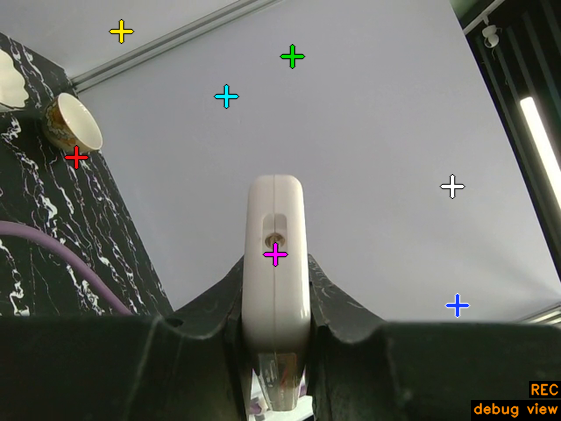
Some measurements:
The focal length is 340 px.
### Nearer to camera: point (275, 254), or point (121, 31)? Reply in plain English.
Pretty sure it's point (275, 254).

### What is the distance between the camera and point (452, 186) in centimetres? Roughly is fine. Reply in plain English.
87 centimeters or so.

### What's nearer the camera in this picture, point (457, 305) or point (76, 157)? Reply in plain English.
I'd say point (76, 157).

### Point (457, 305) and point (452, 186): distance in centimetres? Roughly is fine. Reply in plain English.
I get 31 centimeters.

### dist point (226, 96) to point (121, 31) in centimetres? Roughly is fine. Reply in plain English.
Roughly 27 centimeters.

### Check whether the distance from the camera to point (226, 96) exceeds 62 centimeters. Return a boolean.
true

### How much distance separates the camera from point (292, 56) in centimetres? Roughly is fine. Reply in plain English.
Roughly 87 centimeters.

